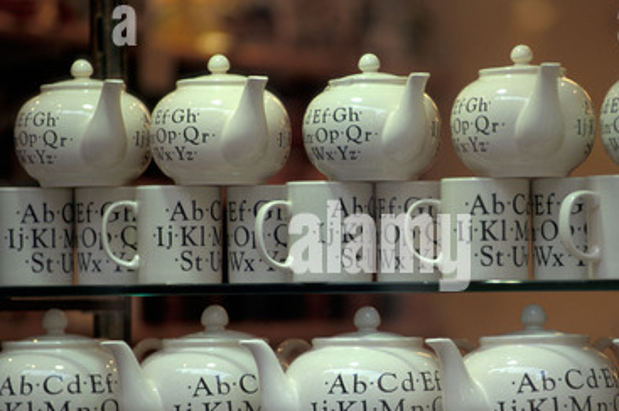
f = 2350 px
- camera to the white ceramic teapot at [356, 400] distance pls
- approximately 2.234 m
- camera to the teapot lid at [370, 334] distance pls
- approximately 2.283 m
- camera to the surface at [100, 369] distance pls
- approximately 2.360 m
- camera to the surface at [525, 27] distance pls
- approximately 2.434 m
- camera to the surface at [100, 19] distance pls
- approximately 2.513 m
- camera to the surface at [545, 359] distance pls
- approximately 2.219 m
